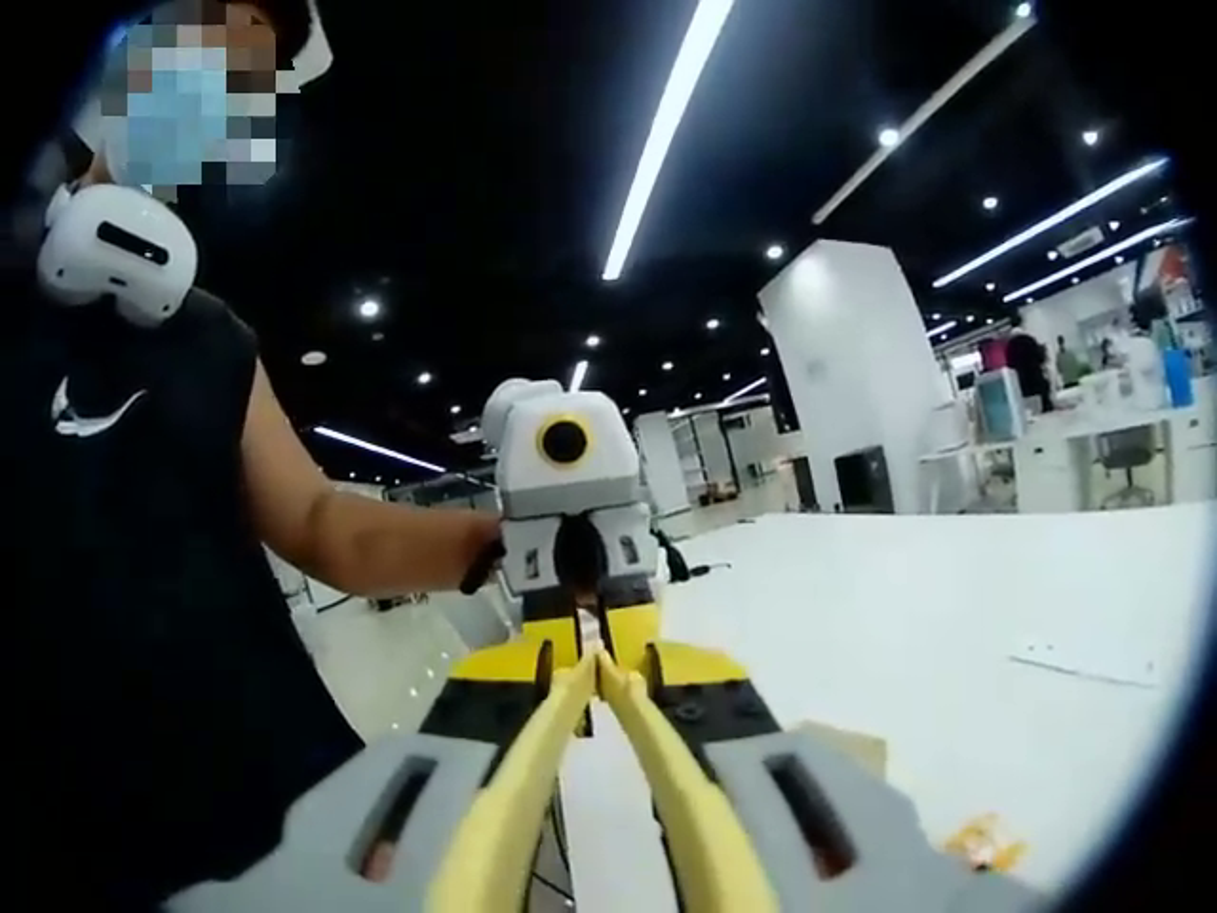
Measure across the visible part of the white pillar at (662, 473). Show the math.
Physical size: about 142.8 cm
Opposite edges: (649, 413), (671, 512)
Apparent size = sqrt((671 - 649)^2 + (512 - 413)^2) = 101 px
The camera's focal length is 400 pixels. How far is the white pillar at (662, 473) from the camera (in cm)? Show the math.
Depth = focal length * physical size / apparent size = 400 * 142.8 / 101 = 565.5 cm
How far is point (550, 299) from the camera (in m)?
3.156
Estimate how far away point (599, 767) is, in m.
0.408
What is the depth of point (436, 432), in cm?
548.7
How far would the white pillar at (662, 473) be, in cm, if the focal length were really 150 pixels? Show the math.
Depth = focal length * physical size / apparent size = 150 * 142.8 / 101 = 212.1 cm
